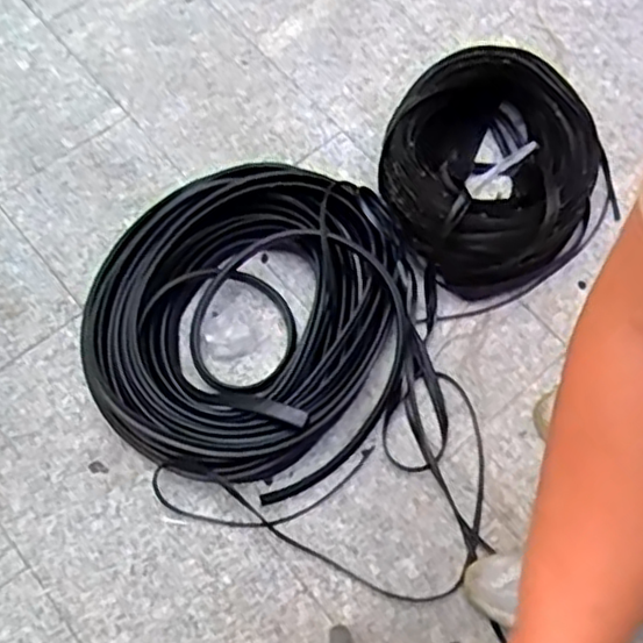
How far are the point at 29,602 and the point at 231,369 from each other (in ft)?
1.542

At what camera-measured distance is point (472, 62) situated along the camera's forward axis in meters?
1.468

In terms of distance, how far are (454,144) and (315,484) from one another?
69.3 cm

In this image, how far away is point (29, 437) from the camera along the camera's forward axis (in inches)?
50.51

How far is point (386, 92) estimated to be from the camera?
64.08 inches

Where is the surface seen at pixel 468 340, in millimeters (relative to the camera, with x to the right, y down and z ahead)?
(253, 32, 1344)

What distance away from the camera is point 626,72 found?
1628 millimetres

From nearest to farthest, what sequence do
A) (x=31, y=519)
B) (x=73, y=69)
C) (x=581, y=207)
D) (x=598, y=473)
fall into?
1. (x=598, y=473)
2. (x=31, y=519)
3. (x=581, y=207)
4. (x=73, y=69)

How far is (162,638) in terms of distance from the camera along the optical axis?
3.759 ft

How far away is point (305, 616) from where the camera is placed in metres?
1.163

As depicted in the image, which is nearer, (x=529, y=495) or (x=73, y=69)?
(x=529, y=495)

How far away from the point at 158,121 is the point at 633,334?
1375 mm

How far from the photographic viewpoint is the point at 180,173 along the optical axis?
1.530 m

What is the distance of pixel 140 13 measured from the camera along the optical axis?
180.7 cm

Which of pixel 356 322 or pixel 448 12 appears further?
pixel 448 12

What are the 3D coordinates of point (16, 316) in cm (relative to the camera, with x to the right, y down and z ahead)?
(-53.6, -0.8, 136.9)

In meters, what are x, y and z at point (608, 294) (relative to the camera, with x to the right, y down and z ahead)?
(0.153, -0.014, 0.413)

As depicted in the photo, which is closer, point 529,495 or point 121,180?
point 529,495

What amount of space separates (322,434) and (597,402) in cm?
86.5

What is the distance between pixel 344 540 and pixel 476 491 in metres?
0.224

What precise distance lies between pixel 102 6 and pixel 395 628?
1.546m

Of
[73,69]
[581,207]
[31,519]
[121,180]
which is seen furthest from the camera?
[73,69]

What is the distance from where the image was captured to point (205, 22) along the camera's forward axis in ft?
5.767
